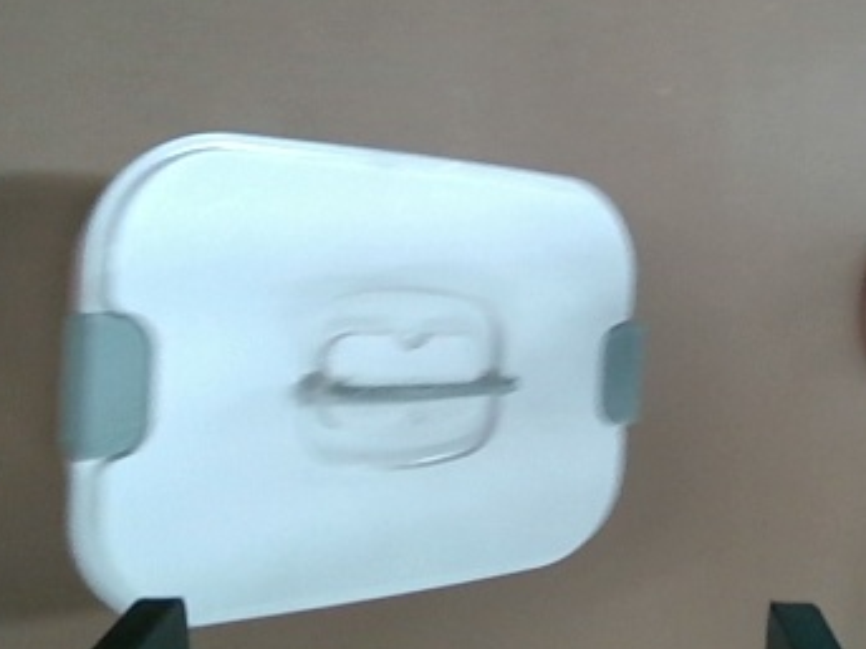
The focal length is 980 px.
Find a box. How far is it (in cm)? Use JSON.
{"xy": [231, 251], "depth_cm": 46.3}
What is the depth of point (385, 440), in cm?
52.0
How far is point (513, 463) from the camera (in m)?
0.576
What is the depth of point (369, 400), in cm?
51.2
